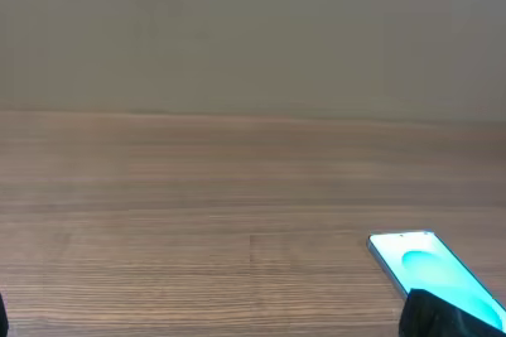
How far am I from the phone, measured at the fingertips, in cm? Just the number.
32.0

